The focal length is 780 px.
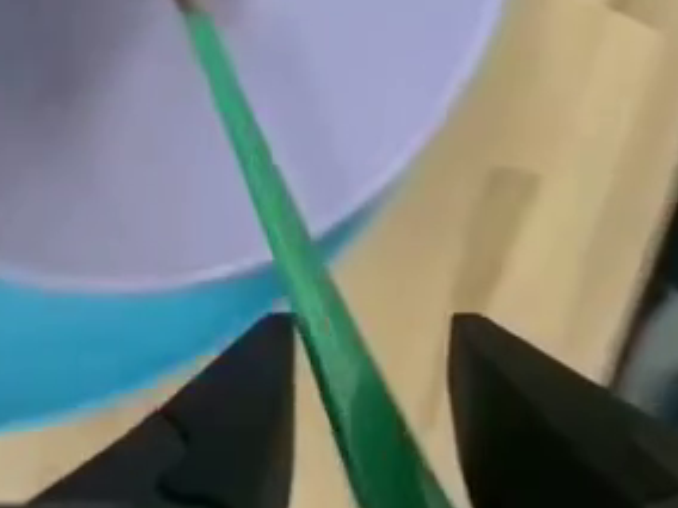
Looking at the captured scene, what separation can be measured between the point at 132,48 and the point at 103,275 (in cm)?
5.5

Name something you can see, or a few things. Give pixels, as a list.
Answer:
- spoon [261,191]

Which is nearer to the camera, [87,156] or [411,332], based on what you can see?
[87,156]

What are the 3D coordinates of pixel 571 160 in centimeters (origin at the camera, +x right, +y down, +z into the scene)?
(9.7, -3.9, 32.5)

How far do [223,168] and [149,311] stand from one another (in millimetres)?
77

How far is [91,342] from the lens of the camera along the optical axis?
0.670ft

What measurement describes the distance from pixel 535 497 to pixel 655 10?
0.300m

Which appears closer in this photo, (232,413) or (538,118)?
(232,413)

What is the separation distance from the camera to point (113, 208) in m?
0.132

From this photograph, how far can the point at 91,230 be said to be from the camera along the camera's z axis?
0.127 m

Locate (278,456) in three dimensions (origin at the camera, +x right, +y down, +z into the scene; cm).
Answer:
(-0.7, 2.1, 8.2)

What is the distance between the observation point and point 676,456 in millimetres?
67

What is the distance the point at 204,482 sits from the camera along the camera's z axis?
0.197 ft

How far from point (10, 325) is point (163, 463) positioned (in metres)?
0.147

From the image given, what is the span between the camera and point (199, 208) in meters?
0.144

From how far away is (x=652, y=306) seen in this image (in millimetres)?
406

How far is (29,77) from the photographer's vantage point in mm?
132

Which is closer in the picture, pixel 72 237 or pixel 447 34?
pixel 72 237
